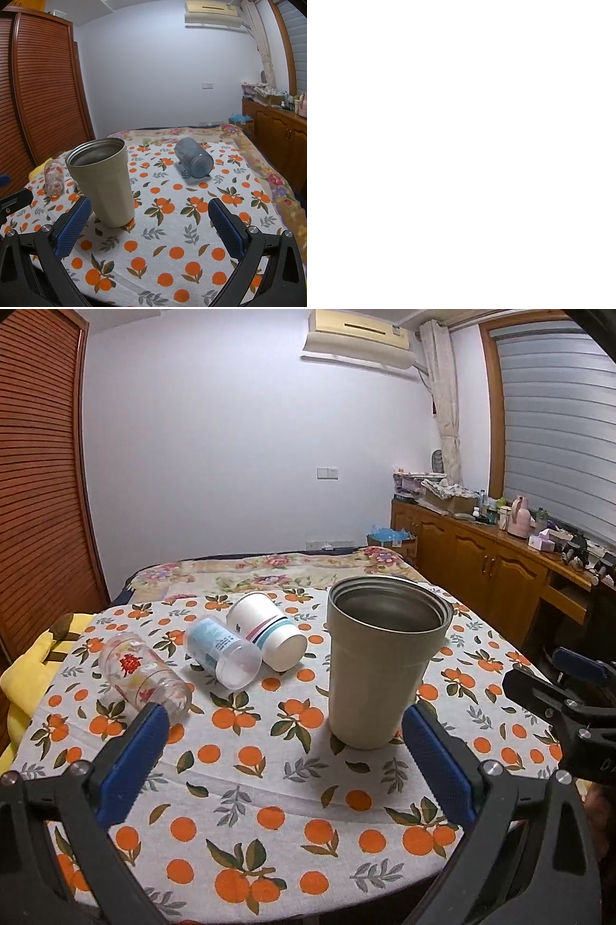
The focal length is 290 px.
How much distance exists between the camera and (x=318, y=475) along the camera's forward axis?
2.10 meters

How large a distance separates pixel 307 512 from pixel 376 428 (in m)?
0.96

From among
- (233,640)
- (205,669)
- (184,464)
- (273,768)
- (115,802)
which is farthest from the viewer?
(184,464)

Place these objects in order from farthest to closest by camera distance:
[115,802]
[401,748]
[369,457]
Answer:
[369,457] → [401,748] → [115,802]

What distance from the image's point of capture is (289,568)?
54.02 inches

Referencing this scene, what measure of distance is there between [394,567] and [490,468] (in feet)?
4.09

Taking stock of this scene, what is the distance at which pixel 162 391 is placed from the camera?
143.4 centimetres

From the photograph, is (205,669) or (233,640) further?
(205,669)

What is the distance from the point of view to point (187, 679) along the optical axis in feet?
1.01

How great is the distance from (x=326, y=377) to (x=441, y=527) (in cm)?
144.6

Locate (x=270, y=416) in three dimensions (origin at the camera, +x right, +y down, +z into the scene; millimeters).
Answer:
(-243, -1485, 1772)

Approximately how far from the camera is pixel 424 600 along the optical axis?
0.726ft

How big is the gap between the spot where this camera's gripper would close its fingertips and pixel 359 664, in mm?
72

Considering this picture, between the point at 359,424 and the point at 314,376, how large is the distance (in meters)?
0.54

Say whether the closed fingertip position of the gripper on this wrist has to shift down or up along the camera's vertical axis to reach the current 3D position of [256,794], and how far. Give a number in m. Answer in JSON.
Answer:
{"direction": "down", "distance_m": 0.101}

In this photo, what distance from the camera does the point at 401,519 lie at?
2220 mm

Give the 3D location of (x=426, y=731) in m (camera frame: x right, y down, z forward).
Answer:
(0.042, 0.039, 0.090)

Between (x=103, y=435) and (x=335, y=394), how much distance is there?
1797 mm

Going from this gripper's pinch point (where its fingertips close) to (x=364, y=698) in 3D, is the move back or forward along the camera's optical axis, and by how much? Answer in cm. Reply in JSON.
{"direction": "forward", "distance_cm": 7.2}

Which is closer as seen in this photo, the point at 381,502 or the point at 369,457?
the point at 369,457

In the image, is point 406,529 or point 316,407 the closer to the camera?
point 316,407

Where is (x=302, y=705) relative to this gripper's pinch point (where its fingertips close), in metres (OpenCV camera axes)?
(0.005, 0.052, 0.156)

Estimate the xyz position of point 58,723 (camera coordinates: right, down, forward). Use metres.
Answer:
(-0.271, 0.117, 0.215)

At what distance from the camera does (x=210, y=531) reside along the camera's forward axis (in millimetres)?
2085

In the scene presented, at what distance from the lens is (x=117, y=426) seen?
4.763 feet

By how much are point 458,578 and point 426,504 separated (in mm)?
619

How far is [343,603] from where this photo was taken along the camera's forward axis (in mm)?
224
